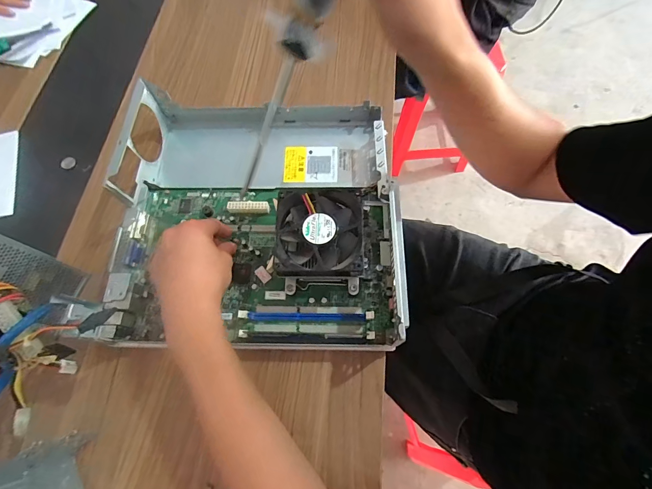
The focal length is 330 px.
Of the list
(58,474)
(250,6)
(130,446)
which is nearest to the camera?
(58,474)

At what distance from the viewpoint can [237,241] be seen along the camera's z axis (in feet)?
1.351

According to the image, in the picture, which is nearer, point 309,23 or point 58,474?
point 309,23

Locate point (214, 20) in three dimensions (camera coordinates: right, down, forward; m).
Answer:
(-0.197, -0.395, 0.582)

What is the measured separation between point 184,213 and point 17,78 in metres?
0.404

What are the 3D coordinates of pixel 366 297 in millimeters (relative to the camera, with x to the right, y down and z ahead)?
(47, 62, 385)

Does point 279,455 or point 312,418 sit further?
point 312,418

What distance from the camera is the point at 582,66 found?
5.033 feet

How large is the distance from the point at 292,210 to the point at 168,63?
422 mm

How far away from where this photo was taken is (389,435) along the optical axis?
94.6 centimetres

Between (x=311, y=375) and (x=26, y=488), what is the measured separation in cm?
26.0

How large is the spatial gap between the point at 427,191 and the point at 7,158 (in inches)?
45.88

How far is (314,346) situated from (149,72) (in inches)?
21.10

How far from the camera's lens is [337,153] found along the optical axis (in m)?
0.464

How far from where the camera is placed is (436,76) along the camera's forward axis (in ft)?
0.857

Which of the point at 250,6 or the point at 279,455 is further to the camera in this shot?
the point at 250,6

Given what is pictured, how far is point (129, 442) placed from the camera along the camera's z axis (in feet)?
1.173

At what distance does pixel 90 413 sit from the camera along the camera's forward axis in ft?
1.177

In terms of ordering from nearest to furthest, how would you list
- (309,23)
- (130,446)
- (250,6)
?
(309,23), (130,446), (250,6)

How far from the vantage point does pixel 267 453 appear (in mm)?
270

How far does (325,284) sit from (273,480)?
19.3 centimetres

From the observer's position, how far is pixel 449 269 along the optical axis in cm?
46.9

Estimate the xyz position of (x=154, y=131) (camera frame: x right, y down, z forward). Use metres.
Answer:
(-0.255, -0.167, 0.489)
